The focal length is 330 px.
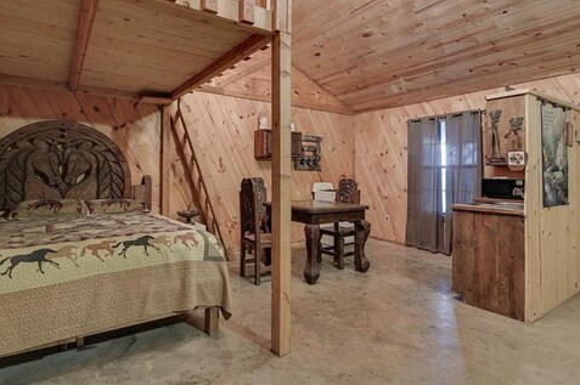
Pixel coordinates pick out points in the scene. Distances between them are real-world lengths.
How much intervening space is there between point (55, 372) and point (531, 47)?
5.27 meters

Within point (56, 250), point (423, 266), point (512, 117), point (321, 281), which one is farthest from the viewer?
point (423, 266)

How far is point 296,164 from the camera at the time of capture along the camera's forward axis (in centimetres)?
552

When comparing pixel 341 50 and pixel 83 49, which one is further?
pixel 341 50

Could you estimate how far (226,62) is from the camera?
8.79 feet

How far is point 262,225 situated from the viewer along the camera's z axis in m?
3.74

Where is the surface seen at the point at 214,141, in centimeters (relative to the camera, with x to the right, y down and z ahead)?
(-110, -74, 459)

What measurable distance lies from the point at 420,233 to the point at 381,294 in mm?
2387

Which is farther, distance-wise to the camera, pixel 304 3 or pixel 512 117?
pixel 304 3

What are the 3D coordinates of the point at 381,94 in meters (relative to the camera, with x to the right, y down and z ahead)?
(1.47, -1.64, 5.55)

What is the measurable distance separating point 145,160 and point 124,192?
1.60ft

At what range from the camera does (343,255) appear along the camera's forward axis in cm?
426

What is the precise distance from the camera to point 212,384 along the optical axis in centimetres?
189

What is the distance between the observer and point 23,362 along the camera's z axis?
196 centimetres

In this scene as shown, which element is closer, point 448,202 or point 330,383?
point 330,383

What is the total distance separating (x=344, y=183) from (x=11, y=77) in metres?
4.40

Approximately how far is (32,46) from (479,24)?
14.4 ft

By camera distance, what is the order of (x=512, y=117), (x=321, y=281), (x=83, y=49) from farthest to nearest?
(x=321, y=281)
(x=512, y=117)
(x=83, y=49)

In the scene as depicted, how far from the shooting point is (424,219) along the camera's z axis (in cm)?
547

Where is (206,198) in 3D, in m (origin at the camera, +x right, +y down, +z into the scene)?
(-1.18, 0.08, 4.46)

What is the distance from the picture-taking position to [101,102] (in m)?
3.66

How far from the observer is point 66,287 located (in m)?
1.77

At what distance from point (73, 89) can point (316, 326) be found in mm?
3412
